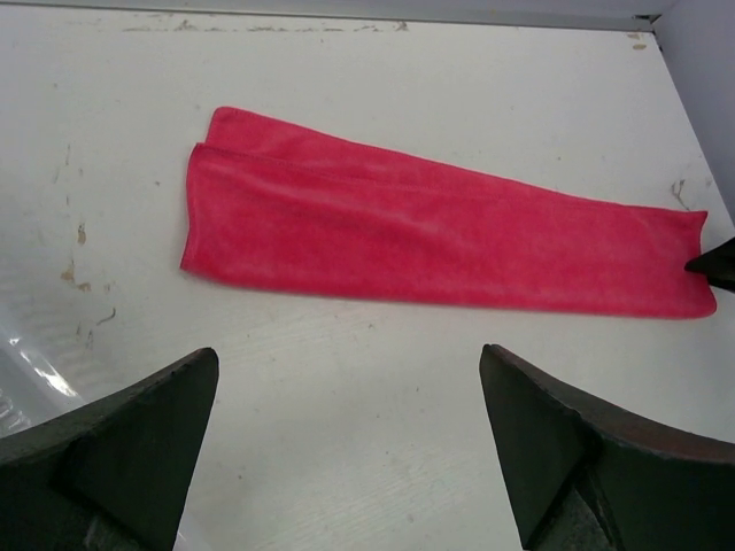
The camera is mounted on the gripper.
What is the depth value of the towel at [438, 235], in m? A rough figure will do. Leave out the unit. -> 0.44
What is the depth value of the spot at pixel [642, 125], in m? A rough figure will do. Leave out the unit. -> 0.61
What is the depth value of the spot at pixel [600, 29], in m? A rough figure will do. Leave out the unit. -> 0.64
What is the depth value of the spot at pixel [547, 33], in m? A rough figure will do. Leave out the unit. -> 0.59
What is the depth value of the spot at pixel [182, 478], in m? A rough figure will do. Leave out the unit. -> 0.12
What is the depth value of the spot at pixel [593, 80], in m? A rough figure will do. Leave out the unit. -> 0.60
